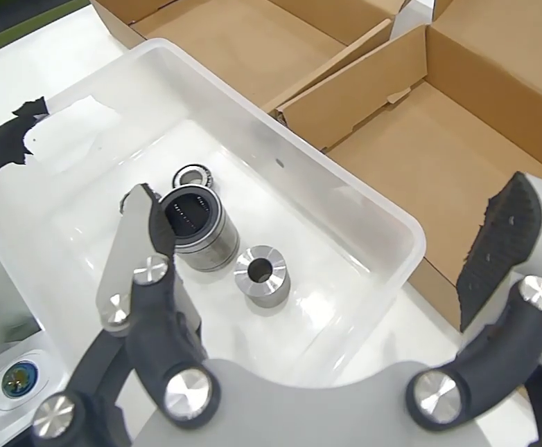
Question: Find the distance between the open cardboard boxes at <484, 142> and the point at <509, 348>.
(1) 29.5 inches
(2) 19.4 inches
(3) 12.8 inches
(4) 44.7 inches
Answer: (3) 12.8 inches

Question: What is the depth value of the point at <286, 37>?
(1) 7.7 inches
(2) 34.0 inches
(3) 16.1 inches
(4) 71.4 inches
Answer: (3) 16.1 inches

Question: camera-to-open cardboard boxes at <484, 142> minus camera-to-point at <111, 324>?
(1) 3.5 inches
(2) 8.8 inches
(3) 5.5 inches
Answer: (2) 8.8 inches

Question: Estimate the distance from the camera to the point at <509, 348>.
(1) 0.6 inches
(2) 1.2 inches
(3) 2.5 inches
Answer: (3) 2.5 inches

Question: From the camera, how far is the point at <260, 129>?
(1) 10.5 inches
(2) 4.8 inches
Answer: (1) 10.5 inches

Question: Tell me the distance from the viewpoint to the point at <303, 11>.
(1) 16.1 inches
(2) 31.0 inches
(3) 114.8 inches
(4) 59.6 inches
Answer: (1) 16.1 inches

